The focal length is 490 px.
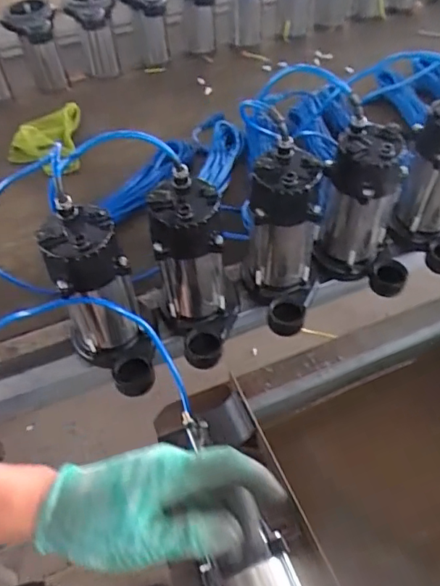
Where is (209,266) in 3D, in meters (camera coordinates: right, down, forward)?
(-0.016, -0.041, 0.768)

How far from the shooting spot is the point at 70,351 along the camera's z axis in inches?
29.93

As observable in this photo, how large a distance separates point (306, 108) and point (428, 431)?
696 mm

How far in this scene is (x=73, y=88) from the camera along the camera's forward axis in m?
1.323

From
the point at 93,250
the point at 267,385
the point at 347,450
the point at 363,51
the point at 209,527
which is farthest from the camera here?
the point at 363,51

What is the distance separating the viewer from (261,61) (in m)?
1.297

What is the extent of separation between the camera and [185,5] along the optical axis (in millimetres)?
1457

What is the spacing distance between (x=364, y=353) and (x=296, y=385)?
11.9 cm

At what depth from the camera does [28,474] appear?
14.22 inches

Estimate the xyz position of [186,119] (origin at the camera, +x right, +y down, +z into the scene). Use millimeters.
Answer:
(-90, -469, 1332)

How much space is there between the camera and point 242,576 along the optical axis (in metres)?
0.464

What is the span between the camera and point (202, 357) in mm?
696

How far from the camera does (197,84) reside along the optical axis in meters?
1.285

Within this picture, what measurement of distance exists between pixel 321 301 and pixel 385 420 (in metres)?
0.218

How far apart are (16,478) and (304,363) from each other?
0.453 meters

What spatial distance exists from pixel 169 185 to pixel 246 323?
0.284 metres

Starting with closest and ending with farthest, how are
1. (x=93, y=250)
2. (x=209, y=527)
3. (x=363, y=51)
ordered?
(x=209, y=527)
(x=93, y=250)
(x=363, y=51)

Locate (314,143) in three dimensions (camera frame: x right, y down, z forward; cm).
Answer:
(18.3, -29.1, 95.2)

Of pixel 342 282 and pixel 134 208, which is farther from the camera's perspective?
pixel 134 208

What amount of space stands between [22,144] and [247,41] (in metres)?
0.734

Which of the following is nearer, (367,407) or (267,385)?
(267,385)

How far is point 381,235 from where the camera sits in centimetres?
80.6

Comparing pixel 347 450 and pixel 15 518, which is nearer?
pixel 15 518
